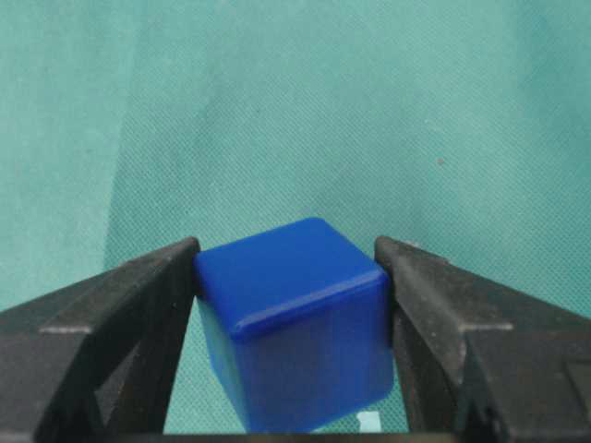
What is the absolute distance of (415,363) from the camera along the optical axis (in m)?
0.13

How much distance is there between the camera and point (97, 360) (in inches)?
3.60

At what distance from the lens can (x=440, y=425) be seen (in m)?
0.12

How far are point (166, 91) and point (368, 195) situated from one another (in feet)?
0.29

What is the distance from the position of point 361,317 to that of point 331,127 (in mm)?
120

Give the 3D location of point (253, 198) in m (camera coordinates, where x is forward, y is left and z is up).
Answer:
(0.222, 0.014, 0.012)

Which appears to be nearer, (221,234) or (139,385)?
(139,385)

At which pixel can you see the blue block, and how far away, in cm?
(295,318), 11.5 cm

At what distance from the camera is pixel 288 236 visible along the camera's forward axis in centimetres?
14.0

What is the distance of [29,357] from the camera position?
0.268ft

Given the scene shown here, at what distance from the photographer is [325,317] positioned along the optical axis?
4.64 inches

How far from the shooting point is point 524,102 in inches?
8.85

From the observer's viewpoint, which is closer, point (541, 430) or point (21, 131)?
point (541, 430)

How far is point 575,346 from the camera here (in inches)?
3.34

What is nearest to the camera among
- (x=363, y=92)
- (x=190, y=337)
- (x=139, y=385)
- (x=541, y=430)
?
(x=541, y=430)

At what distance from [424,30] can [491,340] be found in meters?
0.18

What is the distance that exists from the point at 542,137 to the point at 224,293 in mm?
152

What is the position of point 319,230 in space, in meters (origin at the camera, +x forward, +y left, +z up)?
(0.141, -0.006, 0.000)
